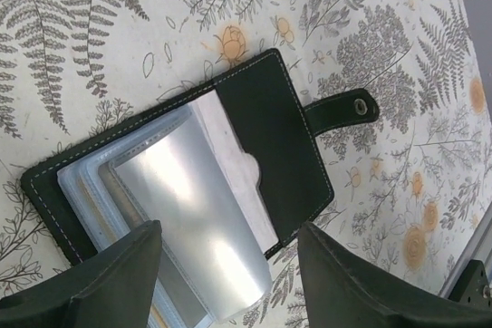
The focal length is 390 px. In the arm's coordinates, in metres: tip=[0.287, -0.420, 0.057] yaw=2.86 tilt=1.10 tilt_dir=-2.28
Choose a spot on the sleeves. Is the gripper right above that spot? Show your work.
Sleeves: pixel (195, 201)
Where the gripper would land: (187, 225)
Error right in the picture ≈ 0.003 m
Error up in the picture ≈ 0.010 m
Picture right, in the arm's axes = (cos(yaw), sin(yaw)) = (cos(2.86), sin(2.86)) = (-0.961, 0.278)
Picture up, in the arm's axes = (-sin(yaw), cos(yaw)) = (-0.278, -0.961)
Move = error right × picture right + error up × picture up = 0.003 × (-0.961, 0.278) + 0.010 × (-0.278, -0.961) = (-0.006, -0.009) m
Goal = tip + move = (0.287, -0.420) + (-0.006, -0.009) = (0.281, -0.429) m
Length of the move = √((-0.006)² + (-0.009)²) = 0.011 m
Lined up (within 0.02 m)? 0.011 < 0.02, so yes
